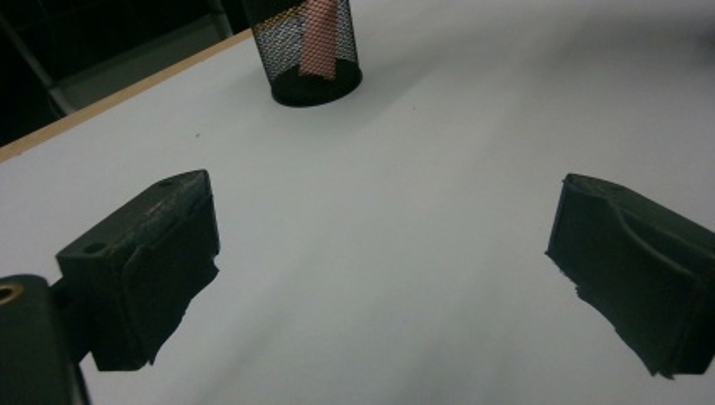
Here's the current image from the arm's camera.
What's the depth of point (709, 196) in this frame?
about 6.9 inches
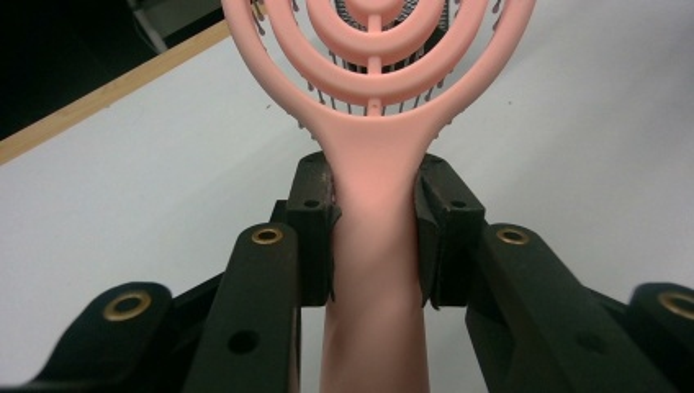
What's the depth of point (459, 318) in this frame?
about 6.1 inches
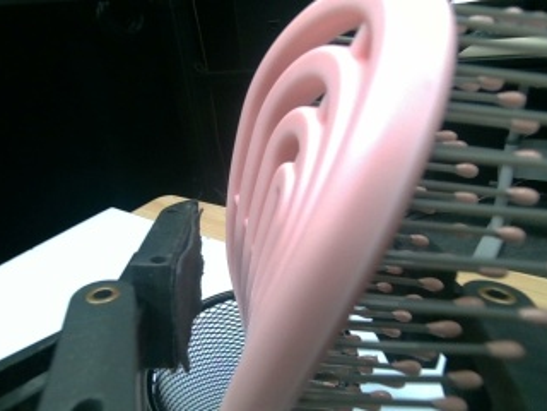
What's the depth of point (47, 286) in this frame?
about 14.8 inches
